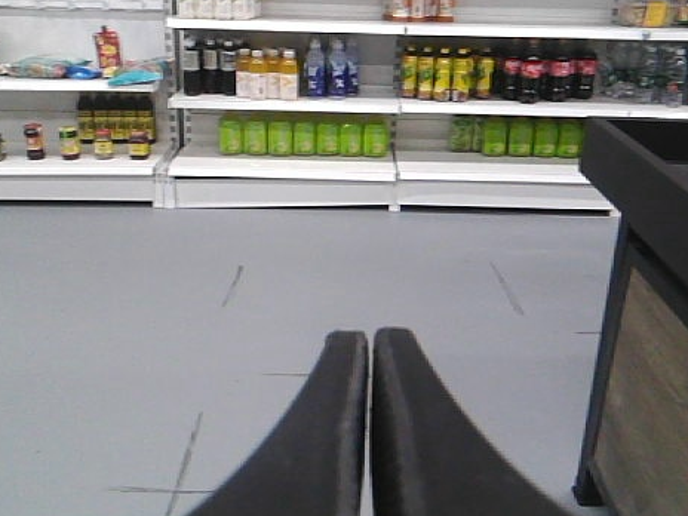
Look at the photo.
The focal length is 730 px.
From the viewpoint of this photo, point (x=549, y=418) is 168 centimeters away.
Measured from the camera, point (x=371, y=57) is 301 centimeters away.
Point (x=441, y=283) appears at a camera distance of 229 centimeters.
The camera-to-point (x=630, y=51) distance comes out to 291 centimeters.
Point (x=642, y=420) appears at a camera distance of 115 centimeters.
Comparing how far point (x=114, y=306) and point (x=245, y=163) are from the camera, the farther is point (x=245, y=163).
